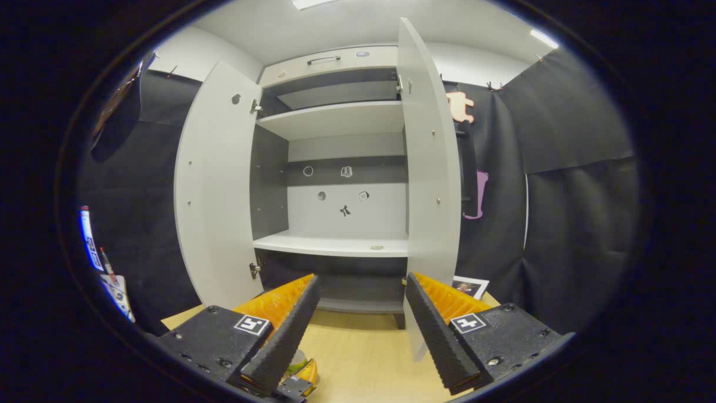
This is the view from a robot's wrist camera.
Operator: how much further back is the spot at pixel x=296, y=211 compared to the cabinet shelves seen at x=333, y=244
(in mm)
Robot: about 255mm
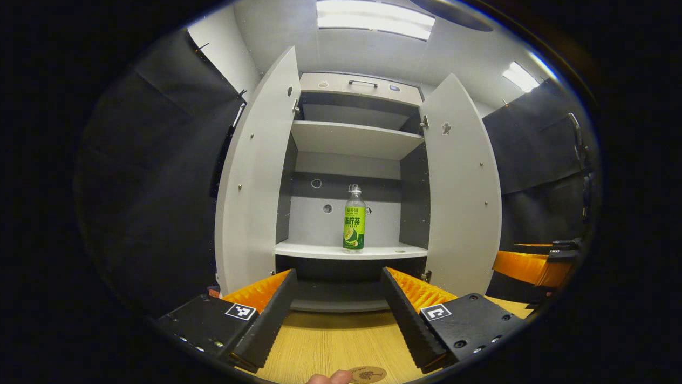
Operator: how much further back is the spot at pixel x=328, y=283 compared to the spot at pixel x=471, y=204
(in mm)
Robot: about 288mm
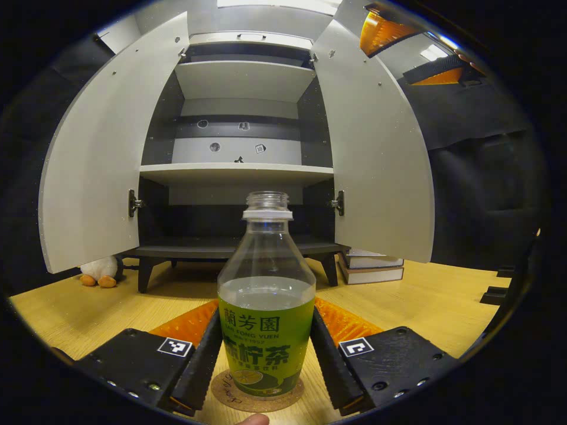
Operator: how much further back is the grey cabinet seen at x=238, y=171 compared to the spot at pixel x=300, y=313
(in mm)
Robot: about 293mm
